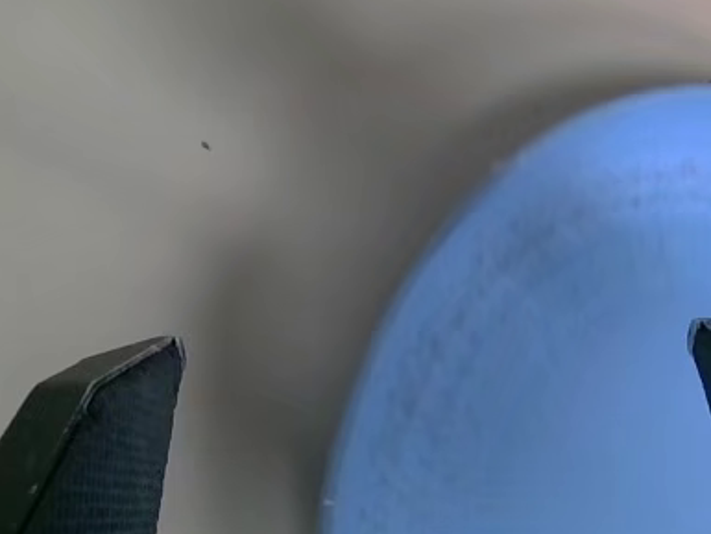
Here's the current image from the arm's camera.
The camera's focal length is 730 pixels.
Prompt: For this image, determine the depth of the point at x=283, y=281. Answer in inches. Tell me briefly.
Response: 5.8 inches from the camera.

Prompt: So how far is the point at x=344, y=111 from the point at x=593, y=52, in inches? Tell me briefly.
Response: I'd say 2.7 inches.

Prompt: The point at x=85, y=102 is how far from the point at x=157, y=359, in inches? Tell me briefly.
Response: It comes to 2.8 inches.

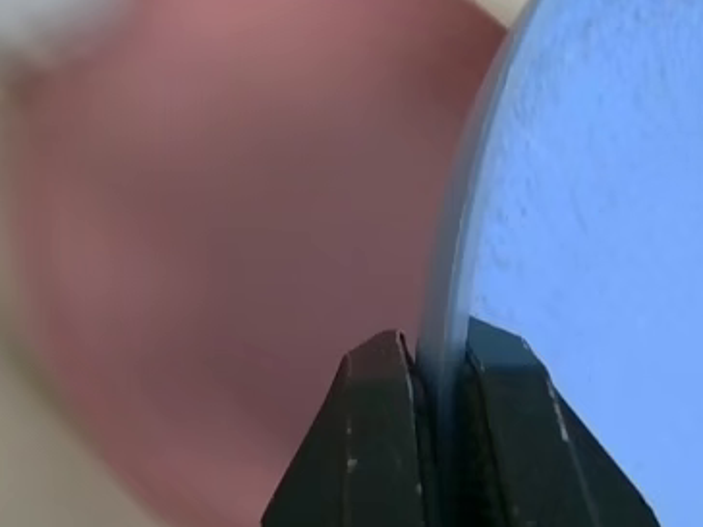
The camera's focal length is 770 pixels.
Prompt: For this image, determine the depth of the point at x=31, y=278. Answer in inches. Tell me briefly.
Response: 6.8 inches from the camera.

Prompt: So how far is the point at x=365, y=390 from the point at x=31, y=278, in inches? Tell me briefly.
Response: I'd say 4.8 inches.

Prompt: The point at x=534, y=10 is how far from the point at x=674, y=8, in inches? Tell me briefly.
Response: It comes to 2.2 inches.

